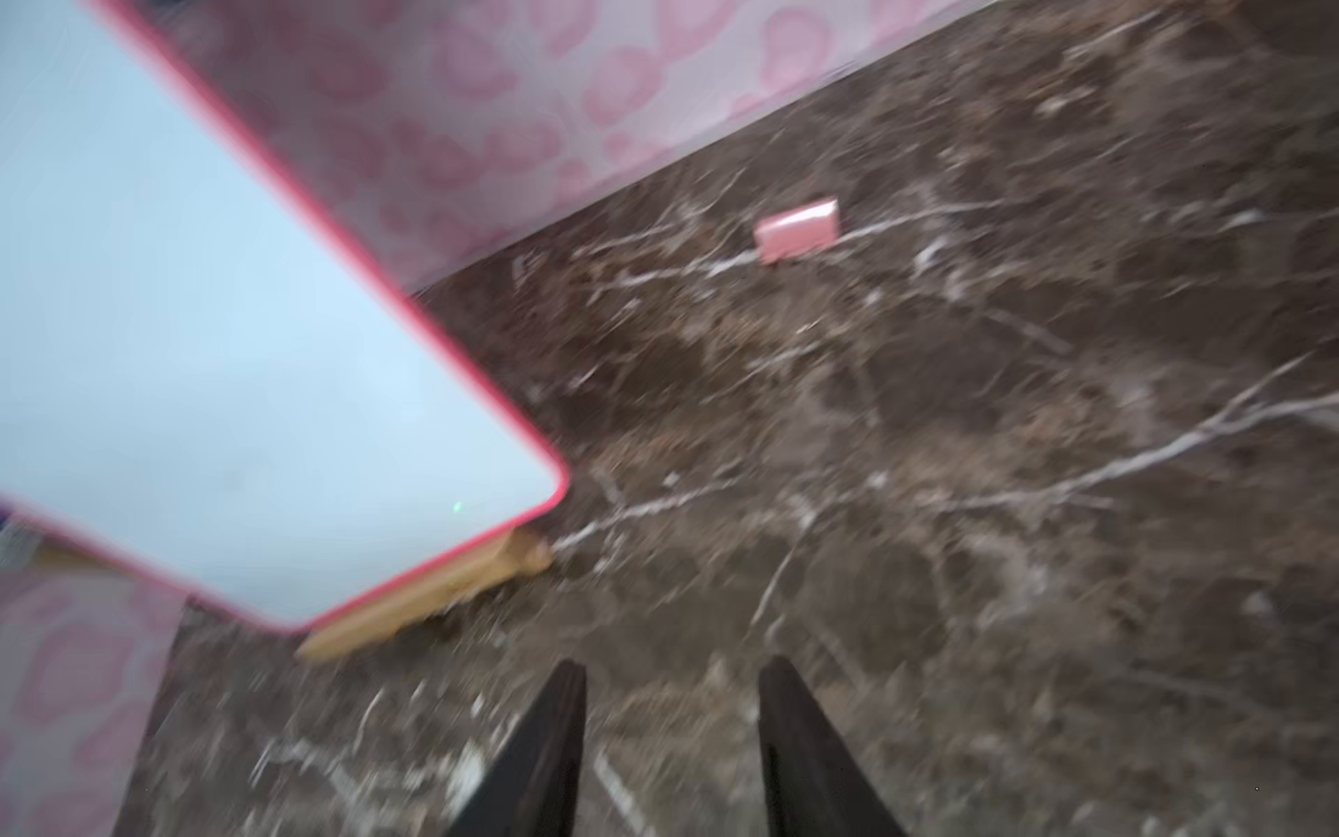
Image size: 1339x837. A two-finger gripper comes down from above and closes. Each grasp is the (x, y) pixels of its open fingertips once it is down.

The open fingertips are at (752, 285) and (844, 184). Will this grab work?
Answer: No

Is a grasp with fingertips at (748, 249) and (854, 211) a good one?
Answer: Yes

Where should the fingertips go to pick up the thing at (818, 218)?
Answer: [[746, 252], [855, 225]]

